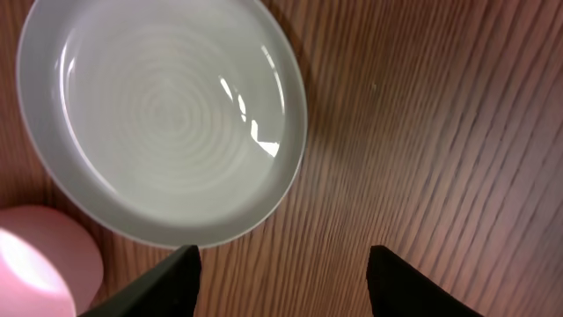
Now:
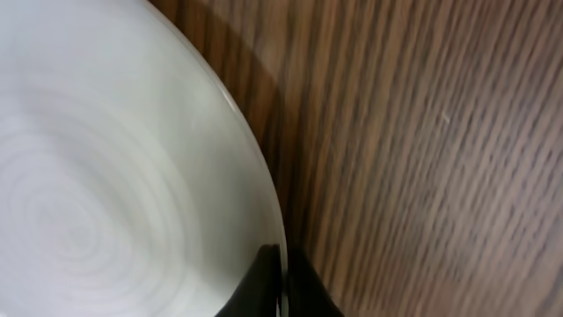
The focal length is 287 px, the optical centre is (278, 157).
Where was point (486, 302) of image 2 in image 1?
[394, 185]
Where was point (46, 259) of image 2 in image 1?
[150, 167]
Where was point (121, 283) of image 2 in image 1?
[195, 180]
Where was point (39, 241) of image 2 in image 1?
[147, 156]
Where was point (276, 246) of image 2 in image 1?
on the gripper
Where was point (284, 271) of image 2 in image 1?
on the gripper
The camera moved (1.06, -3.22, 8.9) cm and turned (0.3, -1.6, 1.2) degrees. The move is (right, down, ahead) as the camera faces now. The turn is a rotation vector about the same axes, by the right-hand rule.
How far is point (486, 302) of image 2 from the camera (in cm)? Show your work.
Same point in image 1: (394, 185)
Lens distortion: small
Without the rotation = (394, 185) rotated by (-0.3, 1.6, -1.2) degrees = (404, 184)
Disparity in y = 184 − 302 = -118 px
Pixels from centre = 184 − 157 = 27 px
Depth = (focal length × move down − pixels from centre × move ahead) ÷ disparity = (287 × (-3.22) − 27 × 8.9) ÷ (-118) = (-924.14 − 240.3) ÷ (-118) = -1164.44 ÷ (-118) = 9.9 cm
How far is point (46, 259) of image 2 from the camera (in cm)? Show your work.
Same point in image 1: (150, 167)
Lens distortion: small
Without the rotation = (150, 167) rotated by (-0.3, 1.6, -1.2) degrees = (160, 171)
Disparity in x = 160 − 46 = 114 px
Pixels from centre = 160 − 278 = -118 px
Depth = (focal length × move right − pixels from centre × move ahead) ÷ disparity = (287 × 1.06 − (-118) × 8.9) ÷ 114 = (304.22 − (-1050.2)) ÷ 114 = 1354.42 ÷ 114 = 11.9 cm
